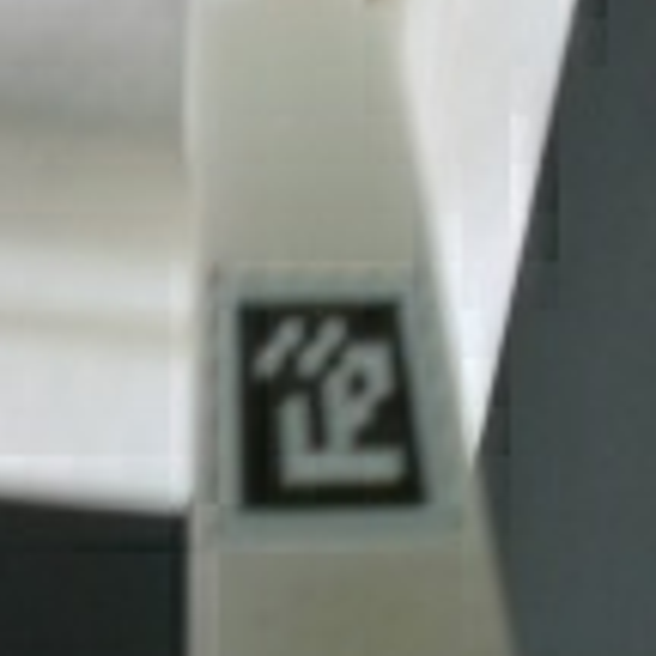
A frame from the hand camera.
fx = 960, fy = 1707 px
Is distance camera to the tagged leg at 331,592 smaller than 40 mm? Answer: Nope.
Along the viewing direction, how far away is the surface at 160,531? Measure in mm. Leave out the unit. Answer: 232
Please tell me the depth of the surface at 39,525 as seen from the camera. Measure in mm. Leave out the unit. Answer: 227
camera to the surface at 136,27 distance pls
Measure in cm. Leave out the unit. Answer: 18.5
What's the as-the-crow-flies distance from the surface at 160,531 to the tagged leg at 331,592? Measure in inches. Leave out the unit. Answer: 5.6
